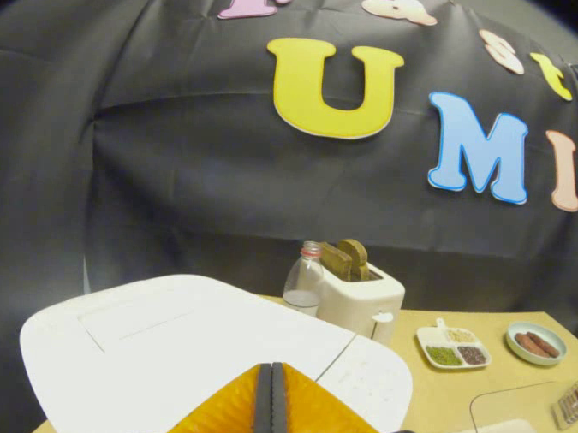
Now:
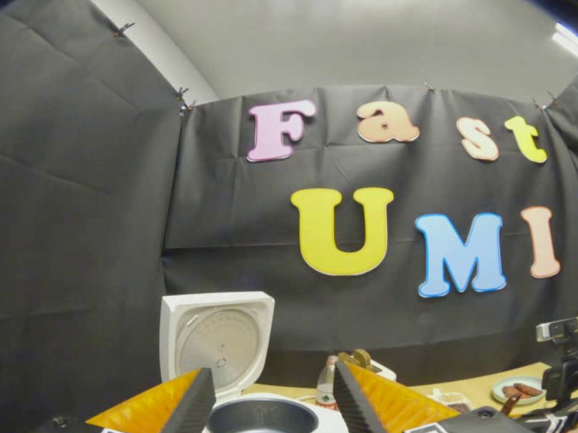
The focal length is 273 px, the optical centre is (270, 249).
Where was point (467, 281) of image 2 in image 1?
[485, 181]
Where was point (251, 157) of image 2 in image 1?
[223, 15]
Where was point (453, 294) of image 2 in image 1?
[468, 193]
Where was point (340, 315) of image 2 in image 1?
[320, 194]
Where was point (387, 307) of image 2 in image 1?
[386, 191]
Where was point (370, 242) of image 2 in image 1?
[370, 103]
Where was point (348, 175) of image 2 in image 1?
[346, 35]
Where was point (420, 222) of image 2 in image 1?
[436, 97]
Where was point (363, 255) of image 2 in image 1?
[359, 116]
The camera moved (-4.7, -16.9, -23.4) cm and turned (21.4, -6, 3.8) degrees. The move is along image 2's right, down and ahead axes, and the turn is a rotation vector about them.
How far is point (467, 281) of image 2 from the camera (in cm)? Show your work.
Match in image 1: (485, 181)
Lens distortion: too large to triangulate
Depth by eye ≈ 77.6 cm
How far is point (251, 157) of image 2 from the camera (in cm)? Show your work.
Match in image 1: (223, 15)
Lens distortion: too large to triangulate
Depth by eye ≈ 105.5 cm
